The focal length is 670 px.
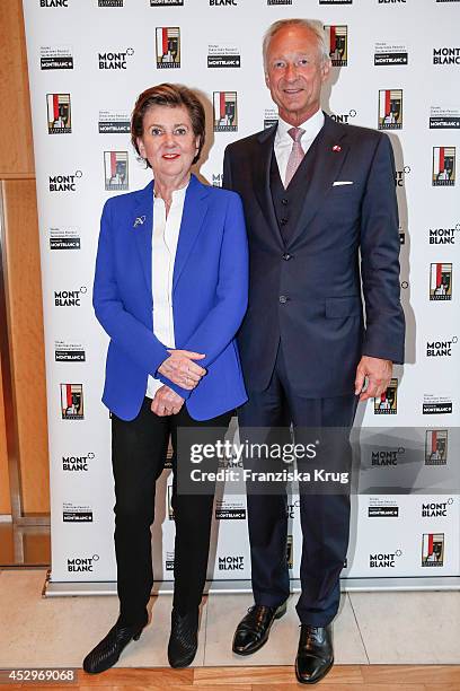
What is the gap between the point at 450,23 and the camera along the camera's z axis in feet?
7.82

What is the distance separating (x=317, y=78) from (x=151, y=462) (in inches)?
48.5

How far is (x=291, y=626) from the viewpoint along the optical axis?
2.42m

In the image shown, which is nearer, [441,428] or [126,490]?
[126,490]

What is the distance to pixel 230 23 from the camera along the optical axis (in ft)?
7.86

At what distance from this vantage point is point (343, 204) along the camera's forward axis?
193 cm

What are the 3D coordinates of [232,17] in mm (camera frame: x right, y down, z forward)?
(10, -1164, 2393)

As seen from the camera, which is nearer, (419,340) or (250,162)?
(250,162)

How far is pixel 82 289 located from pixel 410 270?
1240mm

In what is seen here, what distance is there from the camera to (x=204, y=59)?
7.91 feet

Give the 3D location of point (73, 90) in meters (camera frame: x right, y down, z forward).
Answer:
(-0.56, -0.91, 2.42)

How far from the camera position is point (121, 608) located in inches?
85.4

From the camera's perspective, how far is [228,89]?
7.97ft

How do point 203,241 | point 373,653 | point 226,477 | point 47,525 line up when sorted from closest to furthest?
point 203,241 < point 373,653 < point 226,477 < point 47,525

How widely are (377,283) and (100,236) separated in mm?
841

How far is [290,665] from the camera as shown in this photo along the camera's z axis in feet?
7.22

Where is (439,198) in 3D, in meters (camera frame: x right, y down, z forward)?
(0.77, -0.54, 2.48)

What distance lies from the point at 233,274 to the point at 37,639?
148 cm

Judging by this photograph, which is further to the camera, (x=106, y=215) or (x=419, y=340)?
(x=419, y=340)

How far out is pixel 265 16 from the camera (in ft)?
7.85

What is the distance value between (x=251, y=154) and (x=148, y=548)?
127 centimetres

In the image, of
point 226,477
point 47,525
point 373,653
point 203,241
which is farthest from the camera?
point 47,525

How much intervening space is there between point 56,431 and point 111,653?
86 centimetres
